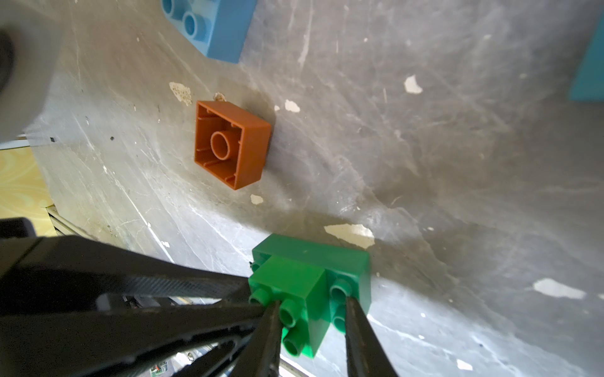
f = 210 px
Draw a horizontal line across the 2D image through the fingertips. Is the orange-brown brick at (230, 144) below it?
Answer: no
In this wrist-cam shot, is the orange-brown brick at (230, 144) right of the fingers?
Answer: no
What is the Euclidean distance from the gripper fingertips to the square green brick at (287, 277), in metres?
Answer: about 0.019 m
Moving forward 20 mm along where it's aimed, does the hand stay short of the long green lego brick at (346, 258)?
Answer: no
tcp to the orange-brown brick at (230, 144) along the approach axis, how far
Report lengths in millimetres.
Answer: about 34 mm
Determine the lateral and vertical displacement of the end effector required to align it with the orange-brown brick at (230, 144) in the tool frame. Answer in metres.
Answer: left: 0.037 m and up: 0.062 m
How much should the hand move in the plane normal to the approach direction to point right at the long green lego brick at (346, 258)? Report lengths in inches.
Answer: right: 0.6 in and up: 0.8 in
